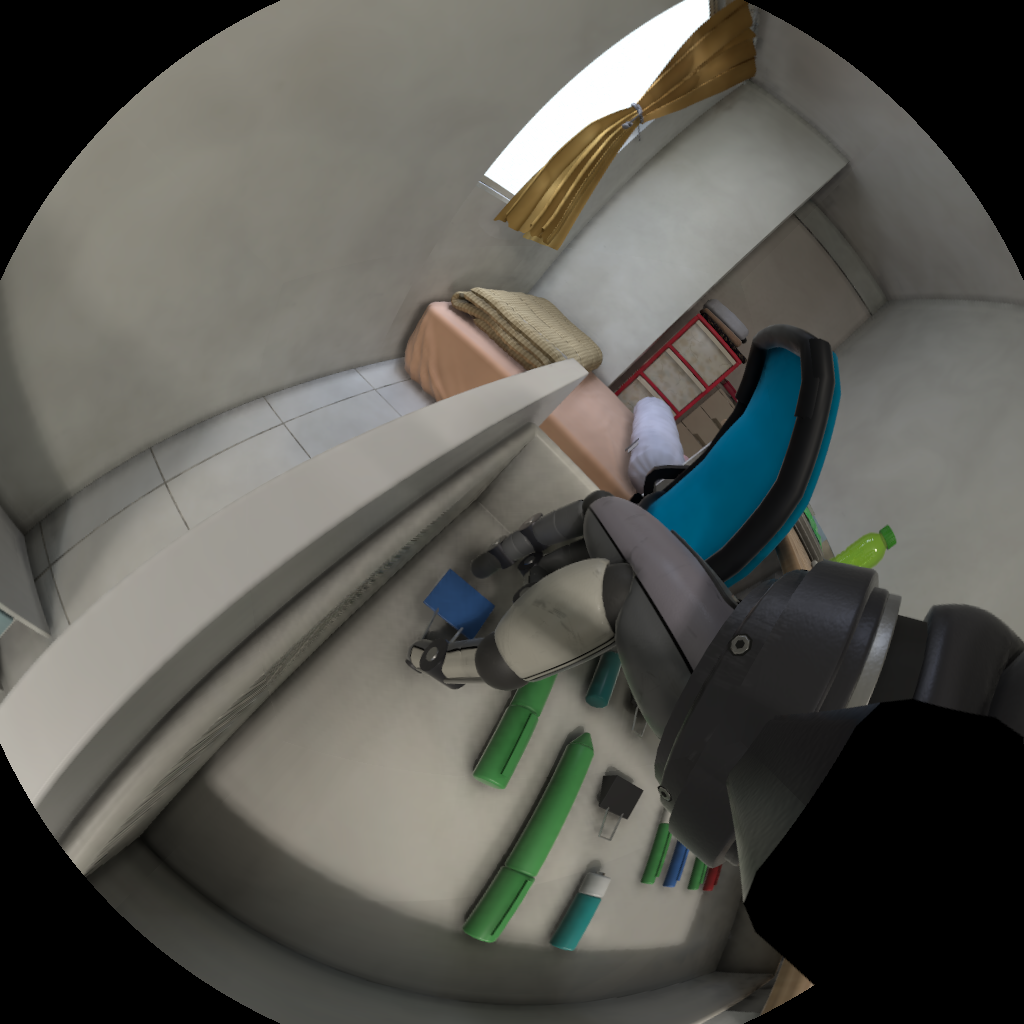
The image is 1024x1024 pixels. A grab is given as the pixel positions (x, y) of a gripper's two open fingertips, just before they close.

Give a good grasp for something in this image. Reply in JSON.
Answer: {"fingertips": [[602, 831], [624, 767]]}

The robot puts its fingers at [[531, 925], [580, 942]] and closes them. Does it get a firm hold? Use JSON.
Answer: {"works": true}

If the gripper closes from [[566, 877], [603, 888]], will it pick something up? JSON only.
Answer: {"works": true}

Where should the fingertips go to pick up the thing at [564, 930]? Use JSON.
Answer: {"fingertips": [[545, 959], [598, 852]]}

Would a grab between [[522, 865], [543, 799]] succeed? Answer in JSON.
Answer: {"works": false, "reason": "too_narrow"}

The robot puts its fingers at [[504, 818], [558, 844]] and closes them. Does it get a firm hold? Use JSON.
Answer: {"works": true}

